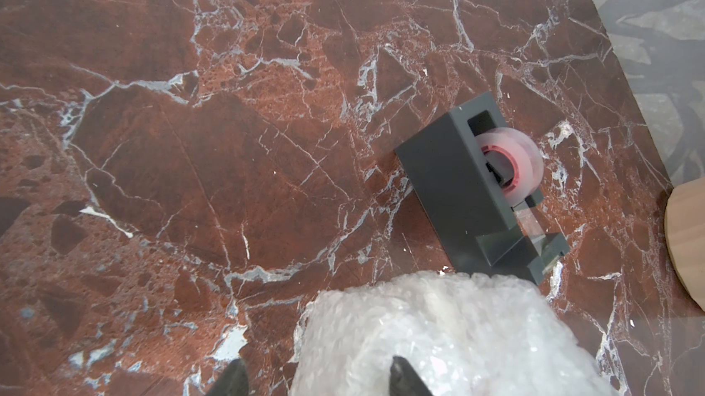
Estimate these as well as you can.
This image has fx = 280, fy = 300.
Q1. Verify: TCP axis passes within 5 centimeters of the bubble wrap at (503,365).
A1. No

